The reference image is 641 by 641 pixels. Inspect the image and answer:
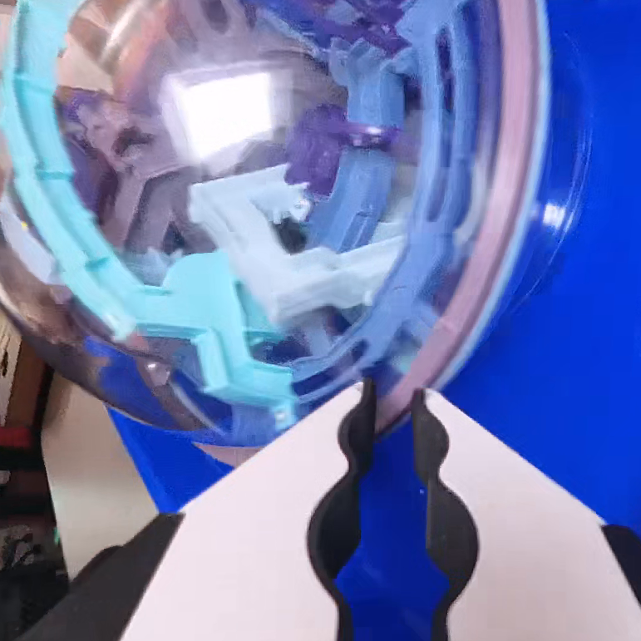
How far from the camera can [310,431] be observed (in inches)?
4.49

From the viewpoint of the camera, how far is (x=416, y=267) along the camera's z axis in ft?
0.441

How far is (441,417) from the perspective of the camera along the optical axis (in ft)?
0.380

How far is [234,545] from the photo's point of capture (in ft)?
0.286

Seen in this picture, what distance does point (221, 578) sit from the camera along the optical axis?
8.2 cm

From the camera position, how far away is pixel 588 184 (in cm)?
22.2

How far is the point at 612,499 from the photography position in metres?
0.187

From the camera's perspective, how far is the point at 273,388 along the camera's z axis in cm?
15.0
